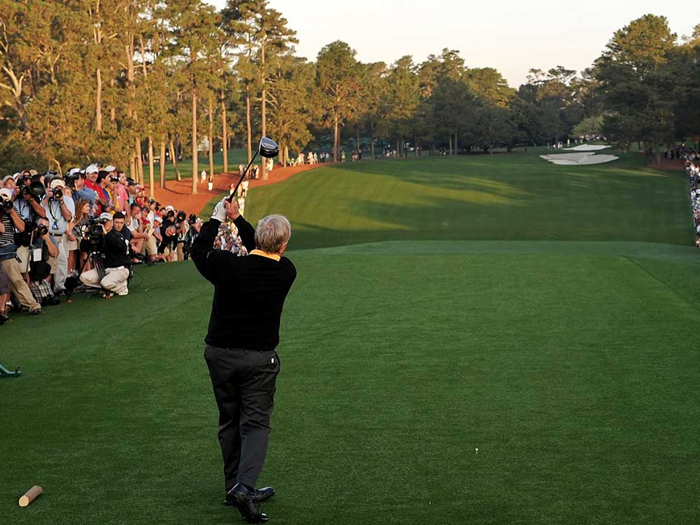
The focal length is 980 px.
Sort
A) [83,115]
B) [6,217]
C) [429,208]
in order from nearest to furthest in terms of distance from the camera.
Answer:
[6,217]
[83,115]
[429,208]

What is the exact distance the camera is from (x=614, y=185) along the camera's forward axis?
237 feet

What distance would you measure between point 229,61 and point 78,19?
81.4ft

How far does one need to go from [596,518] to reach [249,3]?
7261 cm

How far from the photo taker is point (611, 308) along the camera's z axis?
14.5 metres

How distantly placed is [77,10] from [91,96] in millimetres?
8453

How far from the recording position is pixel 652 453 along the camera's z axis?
7527mm

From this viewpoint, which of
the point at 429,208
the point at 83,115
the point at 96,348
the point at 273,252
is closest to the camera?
the point at 273,252

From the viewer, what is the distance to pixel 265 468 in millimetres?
7263

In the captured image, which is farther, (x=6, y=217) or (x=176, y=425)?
(x=6, y=217)

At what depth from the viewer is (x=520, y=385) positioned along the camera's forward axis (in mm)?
9798

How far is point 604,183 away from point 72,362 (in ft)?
217

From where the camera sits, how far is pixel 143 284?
61.0ft

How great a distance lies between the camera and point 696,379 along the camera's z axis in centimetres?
1008

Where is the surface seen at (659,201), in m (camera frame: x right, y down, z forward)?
(20.34, -3.98, 64.14)

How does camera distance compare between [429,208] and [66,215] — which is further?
[429,208]

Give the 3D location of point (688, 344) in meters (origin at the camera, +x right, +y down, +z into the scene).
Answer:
(4.12, 1.00, 11.92)

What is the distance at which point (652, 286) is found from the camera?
56.0 feet

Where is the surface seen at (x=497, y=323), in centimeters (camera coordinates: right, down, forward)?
(202, 83, 1337)

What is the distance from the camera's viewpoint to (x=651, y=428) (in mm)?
8236

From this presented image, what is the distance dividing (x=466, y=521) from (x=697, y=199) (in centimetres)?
5379

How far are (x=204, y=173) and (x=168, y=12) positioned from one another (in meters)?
18.6

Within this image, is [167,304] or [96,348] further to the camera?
[167,304]
